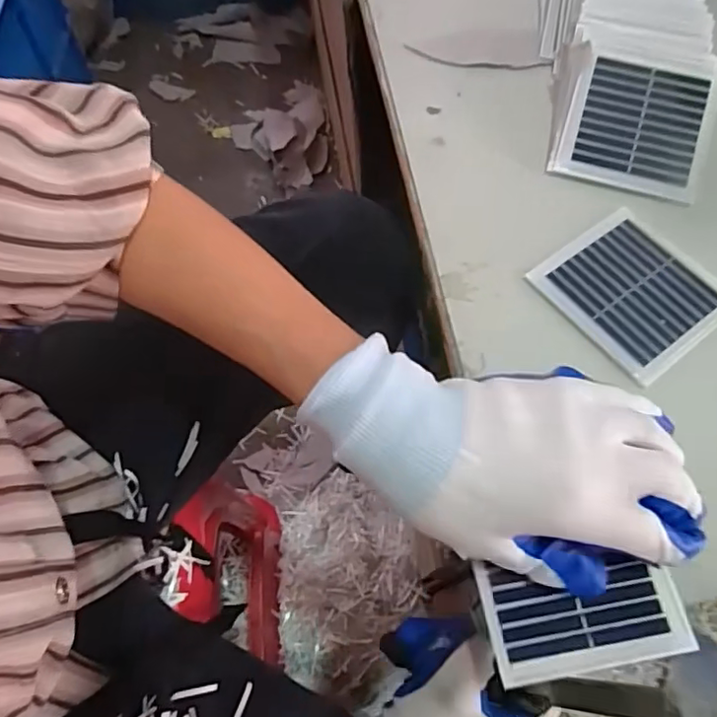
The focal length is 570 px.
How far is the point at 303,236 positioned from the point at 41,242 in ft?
0.57

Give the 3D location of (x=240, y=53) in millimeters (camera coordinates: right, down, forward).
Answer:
(-330, -850, 1598)

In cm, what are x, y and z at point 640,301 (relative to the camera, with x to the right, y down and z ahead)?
(17.1, -3.5, 34.5)

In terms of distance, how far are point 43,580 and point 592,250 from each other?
0.35 m

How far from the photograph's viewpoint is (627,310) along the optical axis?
0.34 metres

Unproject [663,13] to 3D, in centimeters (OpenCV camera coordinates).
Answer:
(22.8, -25.8, 42.5)

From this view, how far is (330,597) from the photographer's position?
87.4cm

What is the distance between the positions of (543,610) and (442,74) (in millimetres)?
375

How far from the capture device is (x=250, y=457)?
109.6 centimetres

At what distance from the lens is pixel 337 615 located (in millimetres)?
861

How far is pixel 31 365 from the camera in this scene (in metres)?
0.43

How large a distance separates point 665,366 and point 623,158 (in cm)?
15.5

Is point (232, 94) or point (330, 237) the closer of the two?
point (330, 237)

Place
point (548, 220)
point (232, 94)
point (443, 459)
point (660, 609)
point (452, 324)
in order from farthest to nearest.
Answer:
point (232, 94) → point (548, 220) → point (452, 324) → point (660, 609) → point (443, 459)

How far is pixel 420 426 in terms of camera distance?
0.783 ft

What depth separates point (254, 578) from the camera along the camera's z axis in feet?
2.73

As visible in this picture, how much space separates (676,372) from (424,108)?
250 mm

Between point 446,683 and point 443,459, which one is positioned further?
point 446,683

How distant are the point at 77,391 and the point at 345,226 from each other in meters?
0.23

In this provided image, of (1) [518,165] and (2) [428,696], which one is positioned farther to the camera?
(1) [518,165]

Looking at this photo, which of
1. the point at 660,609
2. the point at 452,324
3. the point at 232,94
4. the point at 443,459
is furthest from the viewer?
the point at 232,94

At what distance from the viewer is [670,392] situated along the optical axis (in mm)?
324

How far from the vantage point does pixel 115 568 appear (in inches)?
15.29
